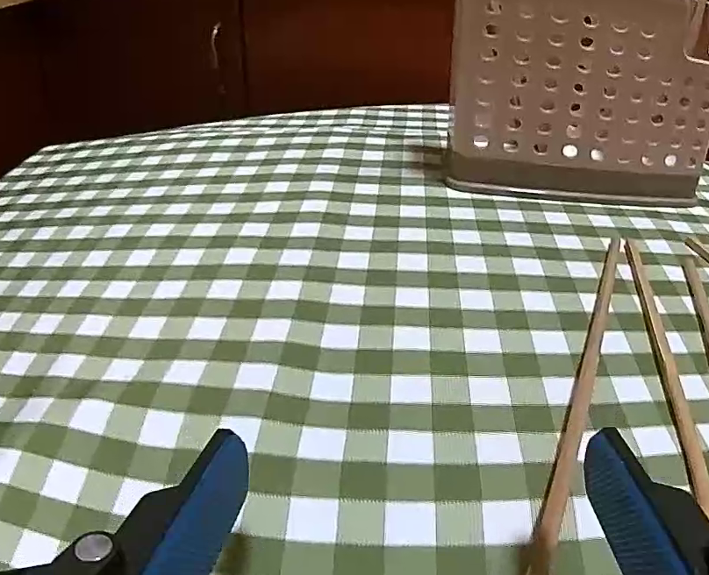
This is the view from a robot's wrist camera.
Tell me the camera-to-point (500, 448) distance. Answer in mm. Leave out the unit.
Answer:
167
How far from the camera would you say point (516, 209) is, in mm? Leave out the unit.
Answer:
312
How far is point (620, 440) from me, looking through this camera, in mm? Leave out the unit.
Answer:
100
